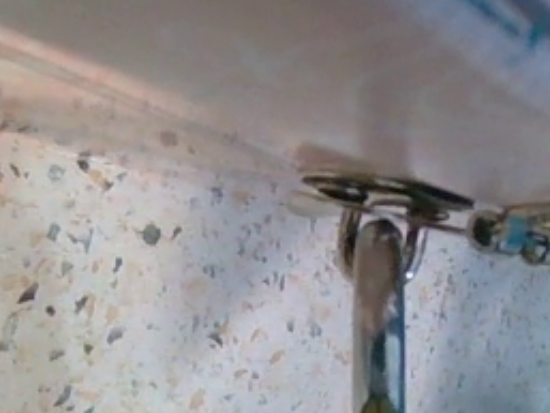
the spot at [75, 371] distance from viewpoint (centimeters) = 12.4
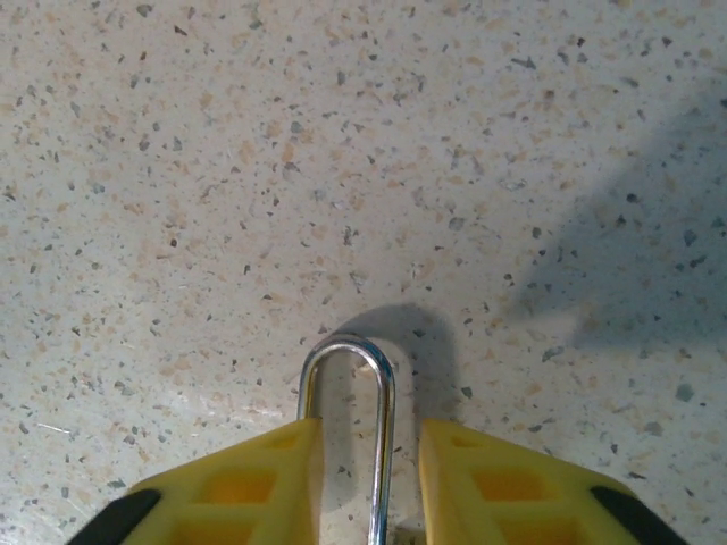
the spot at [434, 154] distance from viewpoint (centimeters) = 10.3
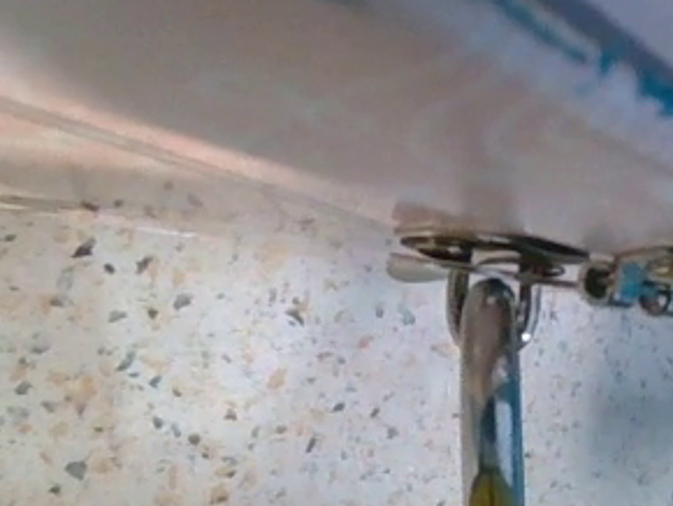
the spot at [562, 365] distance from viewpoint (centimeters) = 21.8
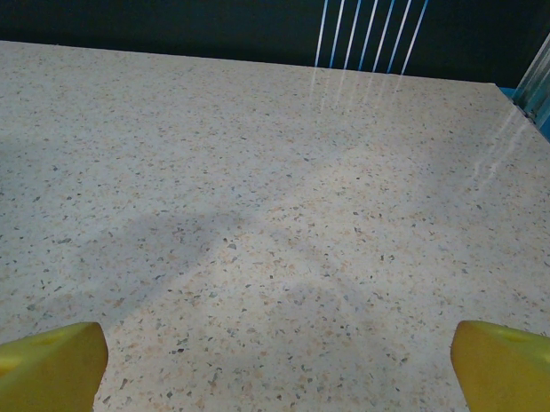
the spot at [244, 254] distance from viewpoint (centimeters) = 21.4
